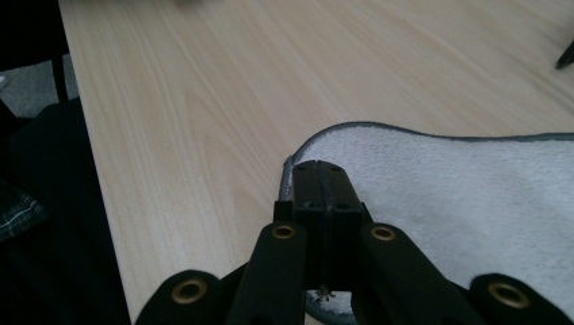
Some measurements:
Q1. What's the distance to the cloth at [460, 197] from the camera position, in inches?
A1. about 5.5 inches

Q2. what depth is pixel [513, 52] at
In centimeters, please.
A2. about 17.6 centimeters

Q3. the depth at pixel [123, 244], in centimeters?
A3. about 15.3 centimeters

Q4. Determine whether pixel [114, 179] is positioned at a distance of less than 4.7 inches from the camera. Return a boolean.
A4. false

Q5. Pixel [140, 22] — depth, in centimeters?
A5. about 24.7 centimeters

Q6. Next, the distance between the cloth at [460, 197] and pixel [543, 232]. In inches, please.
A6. about 1.4 inches

